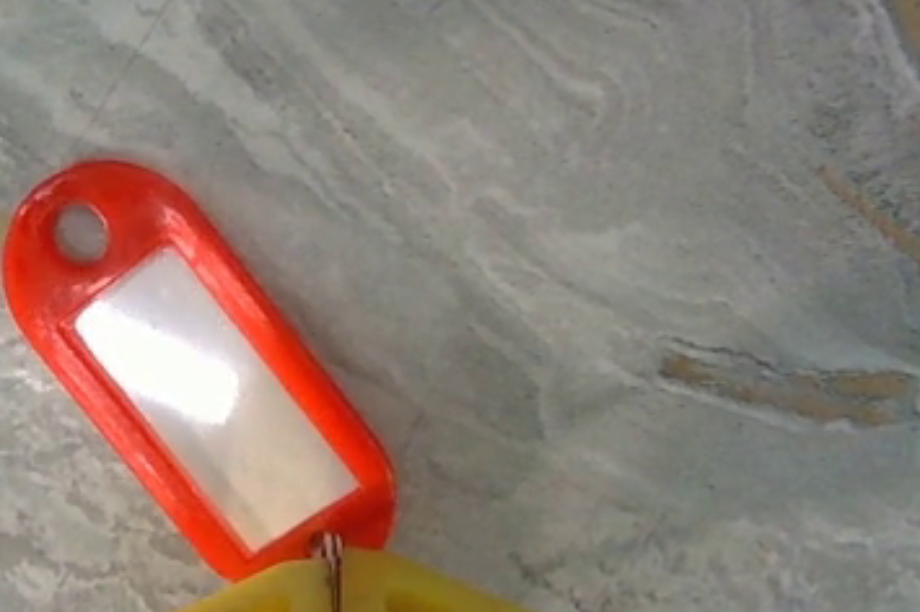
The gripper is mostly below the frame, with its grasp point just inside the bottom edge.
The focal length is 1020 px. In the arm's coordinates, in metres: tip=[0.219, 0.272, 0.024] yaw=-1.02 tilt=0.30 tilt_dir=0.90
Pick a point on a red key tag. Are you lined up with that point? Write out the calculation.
Red key tag: at (198, 398)
Going straight down, the gripper lands at: (344, 564)
Offset right in the picture ≈ -0.014 m
Offset up in the picture ≈ 0.018 m
Picture right, in the arm's axes = (cos(yaw), sin(yaw)) = (cos(-1.02), sin(-1.02)) = (0.523, -0.852)
Picture up, in the arm's axes = (-sin(yaw), cos(yaw)) = (0.852, 0.523)
Move = offset right × picture right + offset up × picture up = -0.014 × (0.523, -0.852) + 0.018 × (0.852, 0.523) = (0.008, 0.021) m
Goal = tip + move = (0.219, 0.272) + (0.008, 0.021) = (0.227, 0.293) m
Distance to move = √(0.008² + 0.021²) = 0.022 m
Lined up (within 0.02 m)? 0.022 ≥ 0.02, so no
